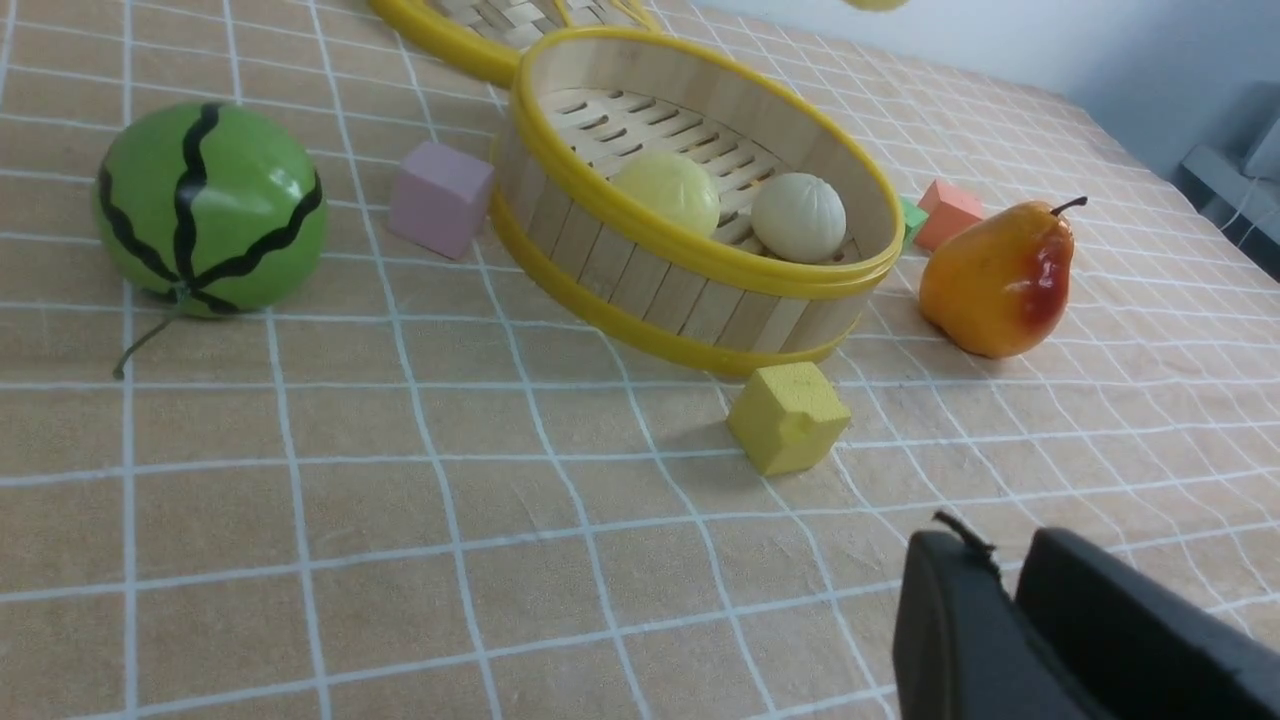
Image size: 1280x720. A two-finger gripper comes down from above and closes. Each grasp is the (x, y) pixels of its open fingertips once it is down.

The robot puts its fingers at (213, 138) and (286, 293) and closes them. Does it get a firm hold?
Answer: Yes

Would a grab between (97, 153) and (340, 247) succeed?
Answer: Yes

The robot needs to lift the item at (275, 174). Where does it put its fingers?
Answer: [[72, 190], [342, 218]]

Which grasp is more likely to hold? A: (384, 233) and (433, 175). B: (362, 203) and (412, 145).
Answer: A

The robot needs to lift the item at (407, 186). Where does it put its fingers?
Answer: [[377, 197], [475, 252]]

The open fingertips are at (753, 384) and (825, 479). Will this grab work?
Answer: Yes

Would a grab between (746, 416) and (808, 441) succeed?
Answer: No

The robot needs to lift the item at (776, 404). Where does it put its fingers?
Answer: [[716, 402], [838, 455]]

